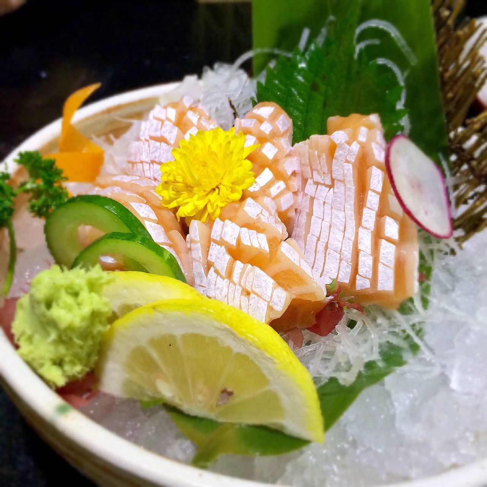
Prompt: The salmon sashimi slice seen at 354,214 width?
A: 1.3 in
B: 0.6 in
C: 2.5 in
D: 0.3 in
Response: A

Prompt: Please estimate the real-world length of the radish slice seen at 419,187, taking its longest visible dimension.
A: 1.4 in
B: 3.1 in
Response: A

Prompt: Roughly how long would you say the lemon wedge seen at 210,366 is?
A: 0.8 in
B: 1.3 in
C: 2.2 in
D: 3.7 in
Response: C

